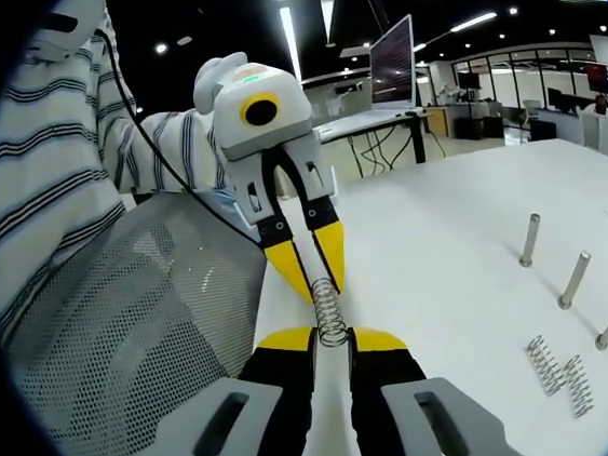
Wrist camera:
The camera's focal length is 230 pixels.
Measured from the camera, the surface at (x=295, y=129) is 16.7 centimetres away.
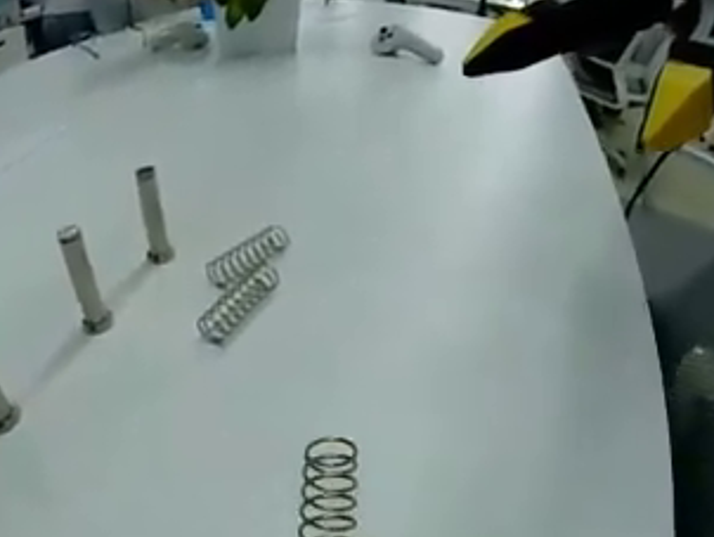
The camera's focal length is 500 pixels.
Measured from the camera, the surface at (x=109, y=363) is 21.6 centimetres away.
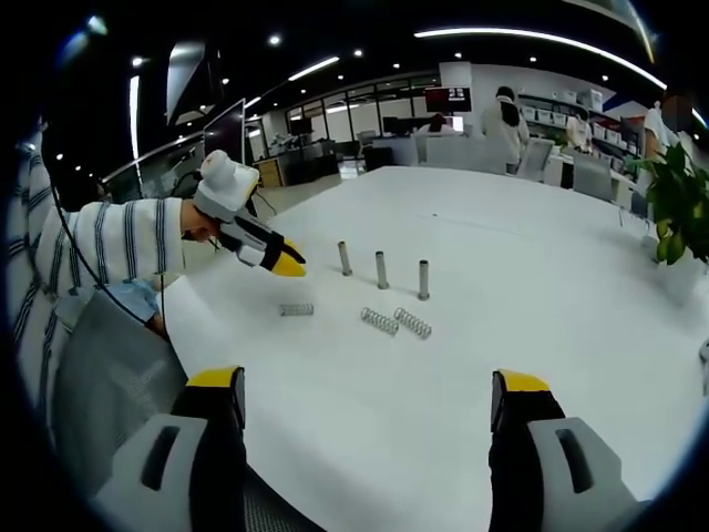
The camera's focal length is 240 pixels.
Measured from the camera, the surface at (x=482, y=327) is 25.6 centimetres away.
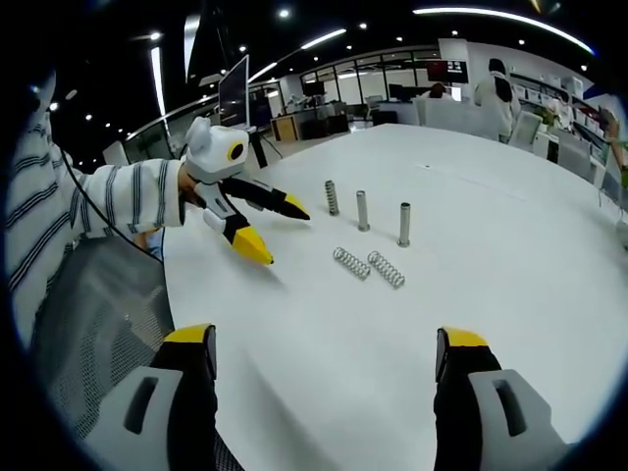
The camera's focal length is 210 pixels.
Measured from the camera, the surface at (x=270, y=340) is 18.3 centimetres away.
